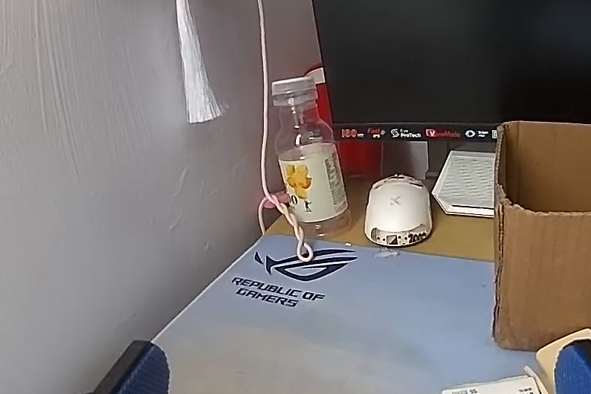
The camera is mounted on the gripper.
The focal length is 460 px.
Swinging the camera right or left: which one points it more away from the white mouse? left
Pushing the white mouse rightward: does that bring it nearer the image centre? no
